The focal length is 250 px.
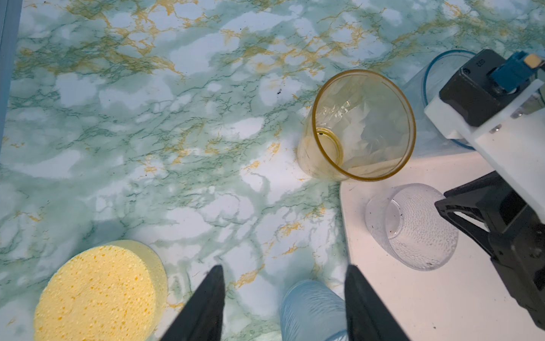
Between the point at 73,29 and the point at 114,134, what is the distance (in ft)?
0.47

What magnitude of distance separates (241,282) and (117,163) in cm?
19.2

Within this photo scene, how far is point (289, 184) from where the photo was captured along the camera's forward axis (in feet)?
1.05

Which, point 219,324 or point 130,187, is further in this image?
point 130,187

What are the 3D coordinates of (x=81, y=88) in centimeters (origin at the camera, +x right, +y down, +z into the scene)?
(-23.2, -9.5, 30.9)

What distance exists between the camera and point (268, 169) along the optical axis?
32.0 cm

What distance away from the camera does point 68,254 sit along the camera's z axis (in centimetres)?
29.3

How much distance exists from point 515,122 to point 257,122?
246 millimetres

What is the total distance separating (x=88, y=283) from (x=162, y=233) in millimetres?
72

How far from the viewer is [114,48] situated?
317 mm

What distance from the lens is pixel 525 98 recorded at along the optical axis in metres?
0.13

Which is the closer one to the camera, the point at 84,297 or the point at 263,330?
the point at 84,297

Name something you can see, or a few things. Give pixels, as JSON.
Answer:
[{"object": "ribbed blue glass", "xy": [313, 314]}, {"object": "tall amber glass", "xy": [363, 127]}]

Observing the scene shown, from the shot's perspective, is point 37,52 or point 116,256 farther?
point 37,52

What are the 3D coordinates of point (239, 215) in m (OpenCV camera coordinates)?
(-0.038, 0.047, 0.312)

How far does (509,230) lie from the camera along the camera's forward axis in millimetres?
145

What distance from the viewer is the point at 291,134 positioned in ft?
1.07

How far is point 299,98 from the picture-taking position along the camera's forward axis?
0.33 meters
